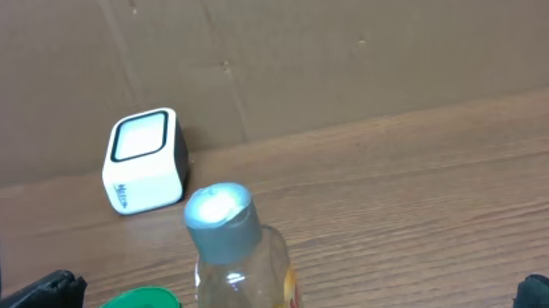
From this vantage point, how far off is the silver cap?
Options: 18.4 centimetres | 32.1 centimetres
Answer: 18.4 centimetres
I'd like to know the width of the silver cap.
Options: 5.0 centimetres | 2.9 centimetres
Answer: 2.9 centimetres
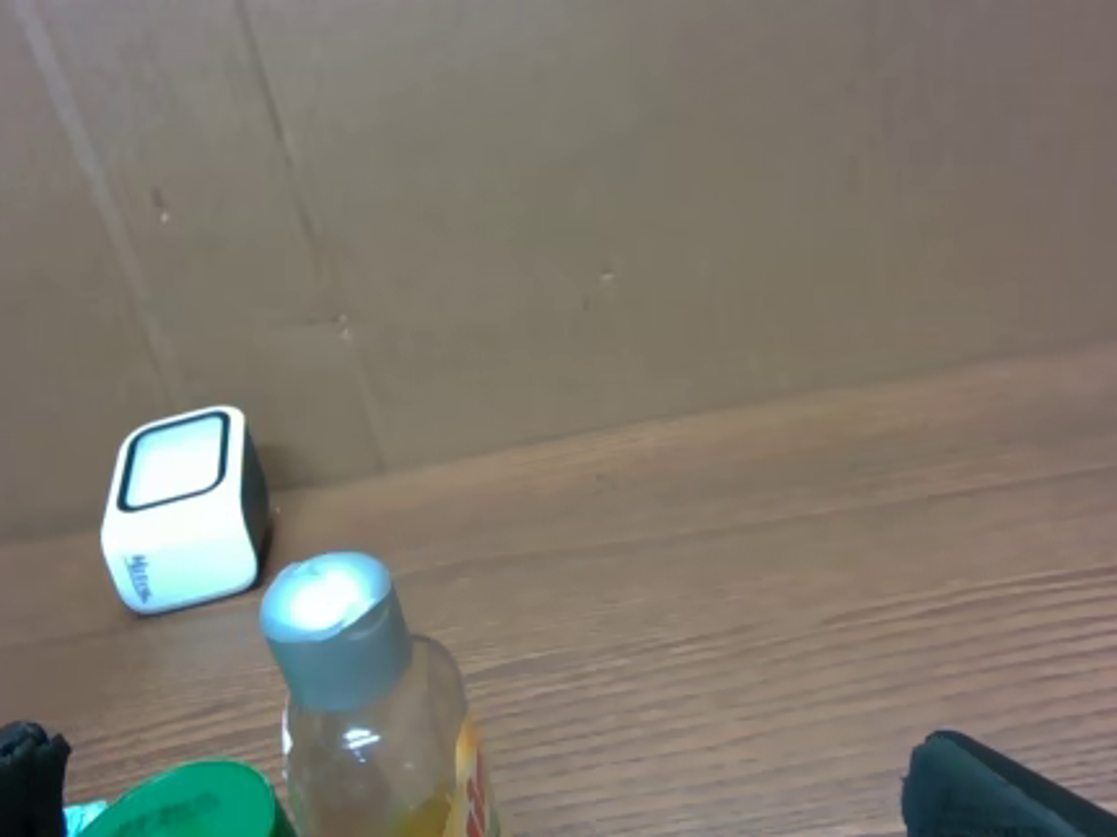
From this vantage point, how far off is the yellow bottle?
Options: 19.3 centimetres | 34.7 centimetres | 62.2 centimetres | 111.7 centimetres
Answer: 19.3 centimetres
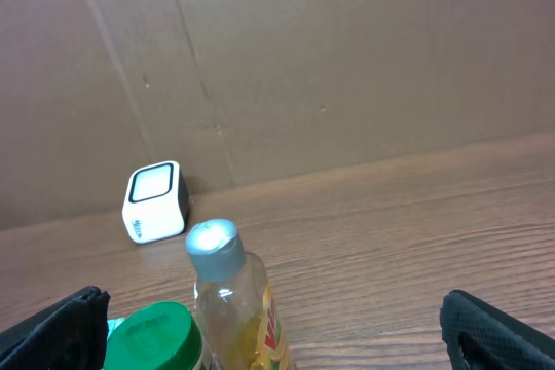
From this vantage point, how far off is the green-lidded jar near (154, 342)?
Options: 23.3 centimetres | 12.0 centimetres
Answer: 23.3 centimetres
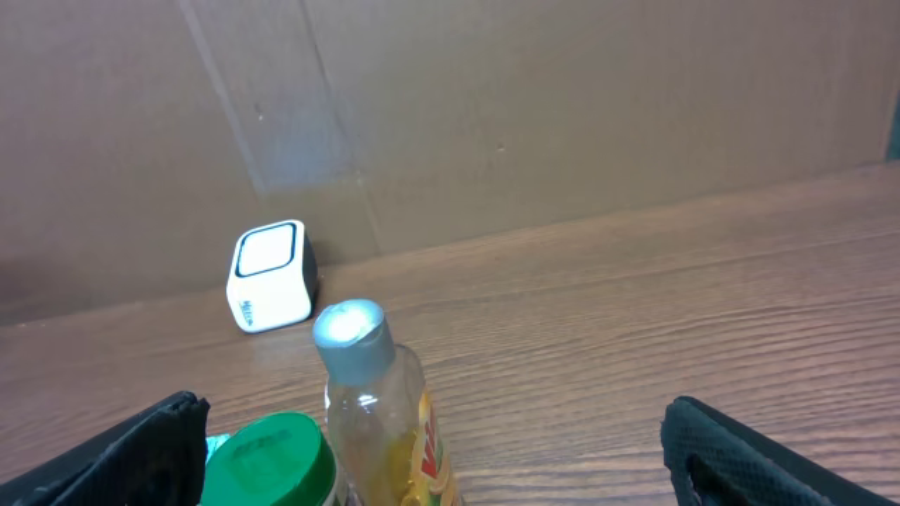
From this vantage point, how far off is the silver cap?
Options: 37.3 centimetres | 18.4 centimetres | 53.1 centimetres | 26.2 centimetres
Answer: 18.4 centimetres
